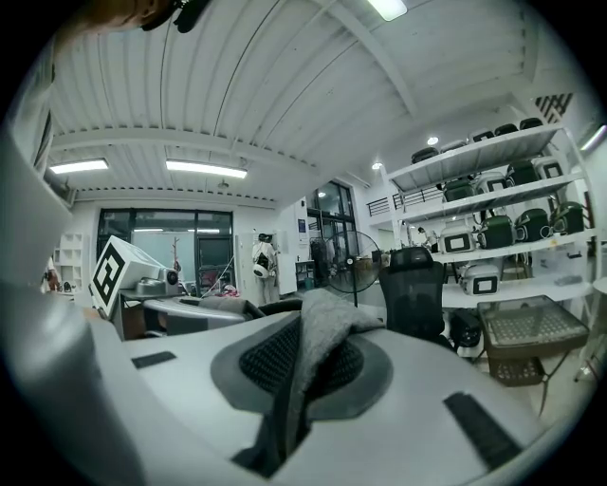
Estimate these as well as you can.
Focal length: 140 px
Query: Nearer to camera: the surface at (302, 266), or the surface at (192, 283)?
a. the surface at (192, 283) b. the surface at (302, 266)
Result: a. the surface at (192, 283)
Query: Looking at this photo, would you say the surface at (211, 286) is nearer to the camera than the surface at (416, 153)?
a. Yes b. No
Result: b. No
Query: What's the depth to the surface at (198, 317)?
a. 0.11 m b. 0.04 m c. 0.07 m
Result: a. 0.11 m
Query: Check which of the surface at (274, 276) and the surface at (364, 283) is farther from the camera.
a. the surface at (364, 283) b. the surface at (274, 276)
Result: b. the surface at (274, 276)
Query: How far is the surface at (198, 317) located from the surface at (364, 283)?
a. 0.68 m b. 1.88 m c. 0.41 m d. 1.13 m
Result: b. 1.88 m
